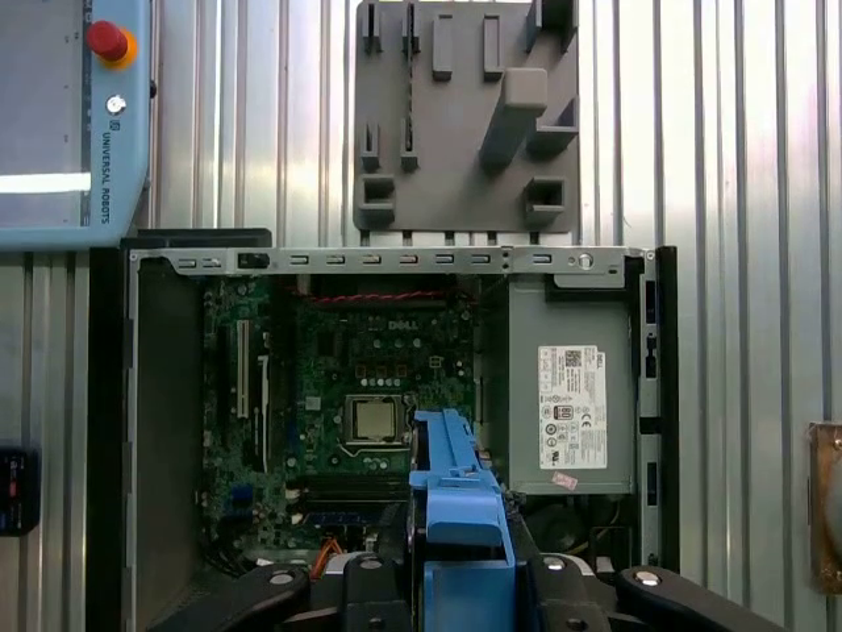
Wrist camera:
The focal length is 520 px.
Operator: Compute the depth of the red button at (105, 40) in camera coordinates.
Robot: around 42.9 centimeters
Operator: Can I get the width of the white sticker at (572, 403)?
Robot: around 4.3 centimeters
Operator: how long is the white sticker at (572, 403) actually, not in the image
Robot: around 7.7 centimeters
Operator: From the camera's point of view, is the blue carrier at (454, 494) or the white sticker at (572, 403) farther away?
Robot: the white sticker
